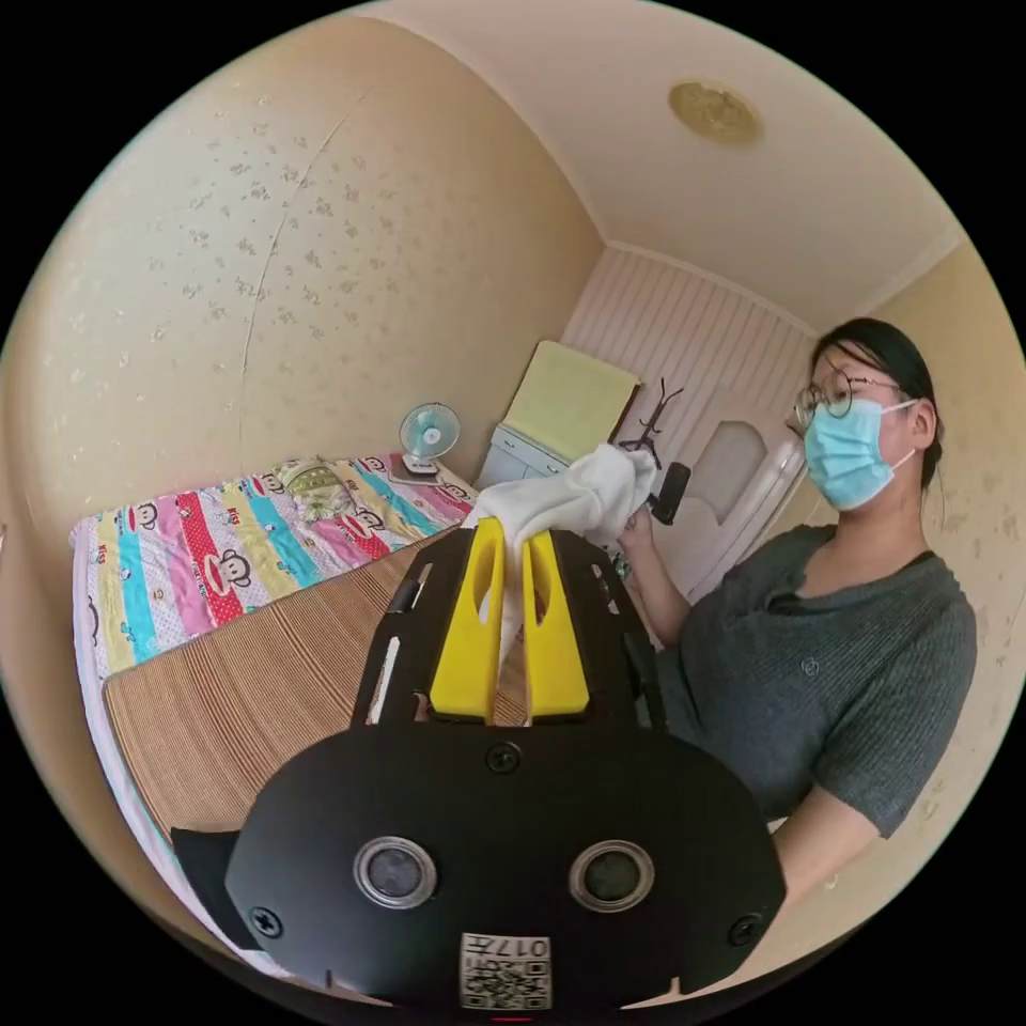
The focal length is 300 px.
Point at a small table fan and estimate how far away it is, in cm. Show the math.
Position in the image: (428, 433)
Opposite edges: (401, 422), (448, 451)
Size in the image = √((448 − 401)² + (451 − 422)²) = 55 px
Actual size ≈ 28.4 cm
Distance from the camera = focal length × actual size ÷ size in the image = 300 × 28.4 ÷ 55 = 154.9 cm
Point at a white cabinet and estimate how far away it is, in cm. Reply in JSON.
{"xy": [518, 457], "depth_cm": 231.9}
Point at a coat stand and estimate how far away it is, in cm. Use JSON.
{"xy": [650, 422], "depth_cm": 212.3}
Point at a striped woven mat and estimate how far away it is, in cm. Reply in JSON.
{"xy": [267, 673], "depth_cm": 49.7}
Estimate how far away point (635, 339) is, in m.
2.075
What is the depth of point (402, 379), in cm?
141.3
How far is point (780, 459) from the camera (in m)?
1.744
